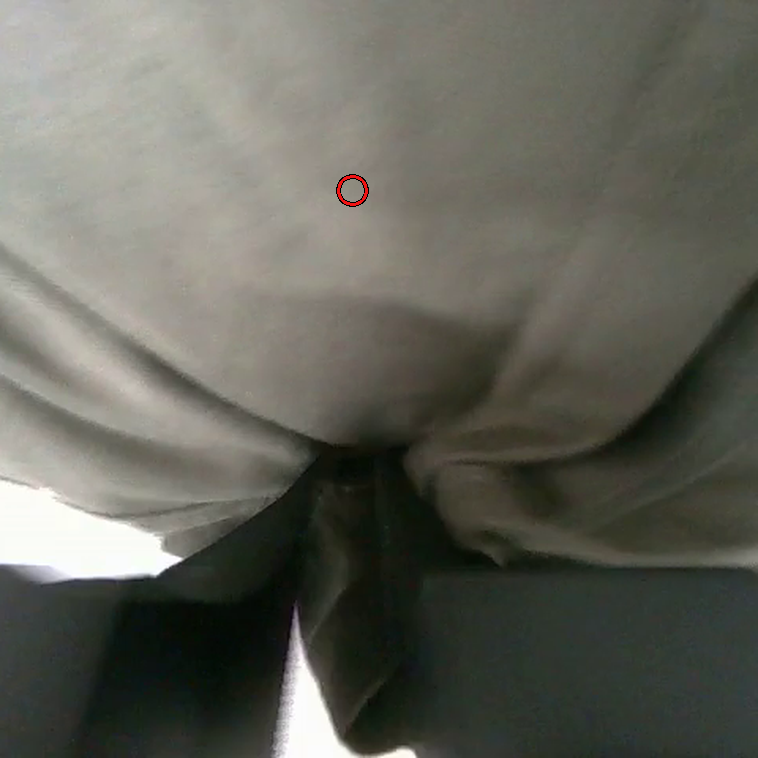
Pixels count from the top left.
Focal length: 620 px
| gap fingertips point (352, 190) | 71 millimetres |
